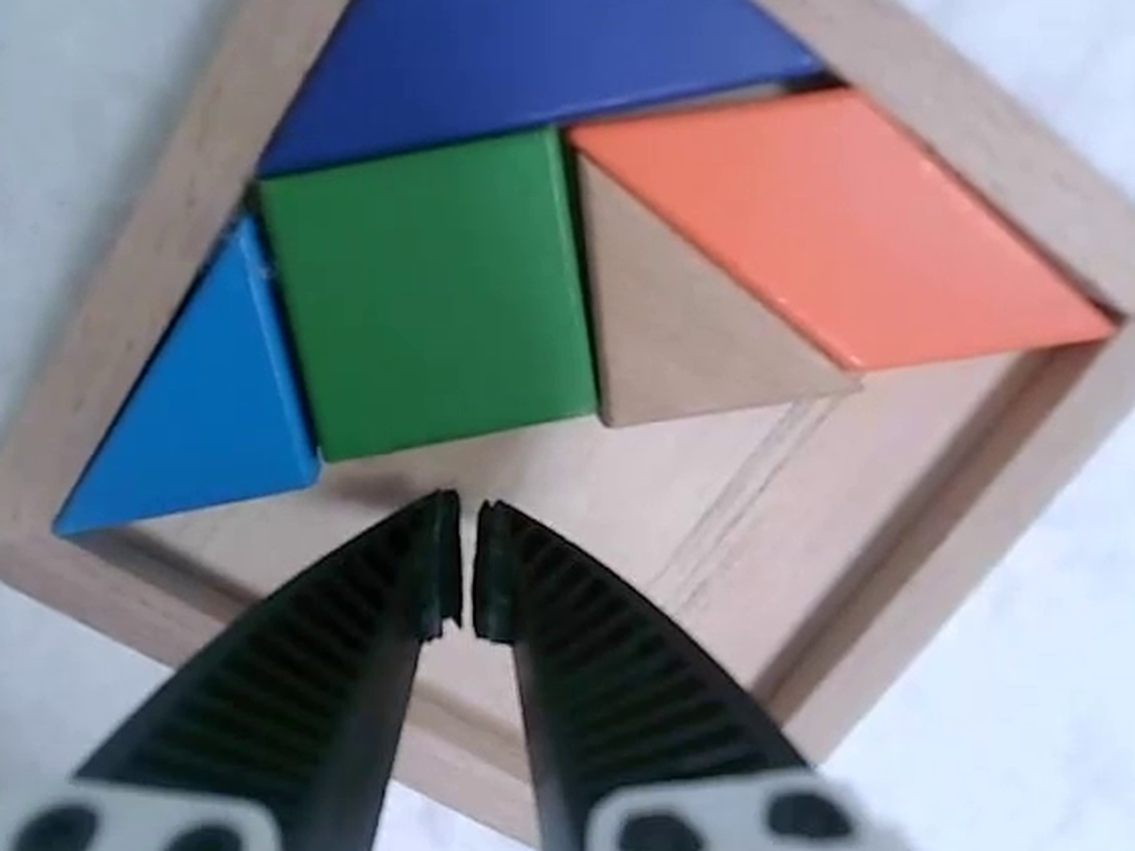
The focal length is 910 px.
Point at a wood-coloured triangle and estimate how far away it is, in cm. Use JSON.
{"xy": [683, 332], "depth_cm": 11.7}
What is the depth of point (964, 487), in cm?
13.0
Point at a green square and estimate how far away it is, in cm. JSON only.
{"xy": [433, 292], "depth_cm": 11.4}
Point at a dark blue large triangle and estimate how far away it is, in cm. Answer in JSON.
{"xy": [532, 43], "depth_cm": 10.8}
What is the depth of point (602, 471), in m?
0.13
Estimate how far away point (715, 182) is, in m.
0.11
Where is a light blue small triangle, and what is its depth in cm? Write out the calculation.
Location: (200, 413)
Endpoints: (147, 370), (316, 471)
Size in the image = √((316 − 147)² + (471 − 370)²) = 197 px
True size ≈ 2.5 cm
Distance from the camera = focal length × true size / size in the image = 910 × 2.5 / 197 = 11.5 cm
